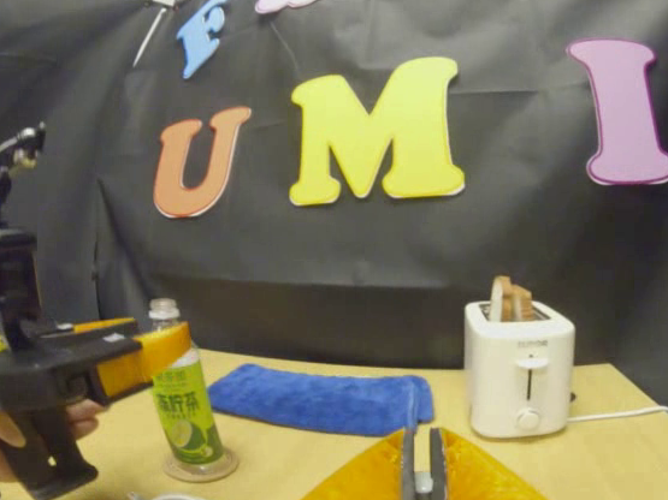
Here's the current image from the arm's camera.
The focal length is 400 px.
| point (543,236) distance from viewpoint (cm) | 54.5 |
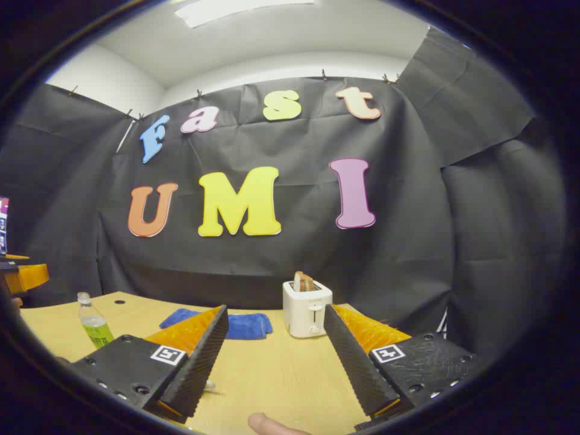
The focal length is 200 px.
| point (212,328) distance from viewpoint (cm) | 10.1 |
